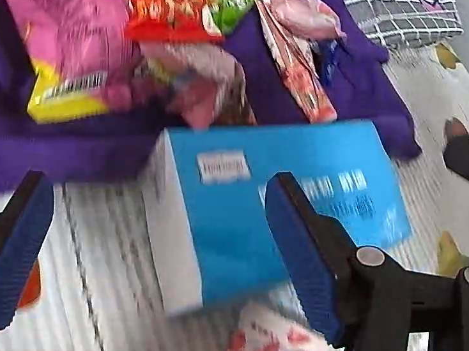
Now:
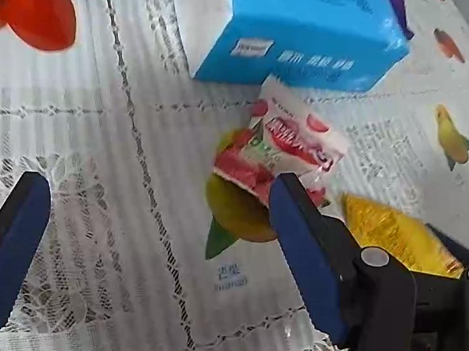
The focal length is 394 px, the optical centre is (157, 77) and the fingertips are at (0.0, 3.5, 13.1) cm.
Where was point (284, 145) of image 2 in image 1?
out of view
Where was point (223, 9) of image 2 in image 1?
[192, 283]
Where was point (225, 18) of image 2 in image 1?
[196, 291]
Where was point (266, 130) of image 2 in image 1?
out of view
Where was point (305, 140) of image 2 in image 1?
out of view
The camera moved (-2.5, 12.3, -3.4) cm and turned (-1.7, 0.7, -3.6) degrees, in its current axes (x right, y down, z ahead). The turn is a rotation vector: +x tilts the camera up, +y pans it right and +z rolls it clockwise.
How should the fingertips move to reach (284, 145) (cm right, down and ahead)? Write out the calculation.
Same point in image 1: out of view, so can't triangulate
Depth by eye ≈ 19.7 cm
Right of the camera ≈ 6.7 cm
Down from the camera ≈ 3.5 cm
Offset = (right, down, depth) − fingertips = (6.7, 3.5, 19.7) − (0.0, 3.5, 13.1) = (6.7, 0.0, 6.6) cm
If I closed now, would that point be between the fingertips? no
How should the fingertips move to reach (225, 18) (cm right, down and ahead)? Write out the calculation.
Same point in image 1: (196, 291)
Lens distortion: too large to triangulate
Depth by eye ≈ 19.1 cm
Right of the camera = (x − centre x) × depth / focal length = (225 − 157) × 19.1 / 394 = 3.3 cm
Down from the camera = (y − centre y) × depth / focal length = (18 − 77) × 19.1 / 394 = -2.9 cm
Offset = (right, down, depth) − fingertips = (3.3, -2.9, 19.1) − (0.0, 3.5, 13.1) = (3.3, -6.4, 6.0) cm
If I closed now, would that point be between the fingertips? no
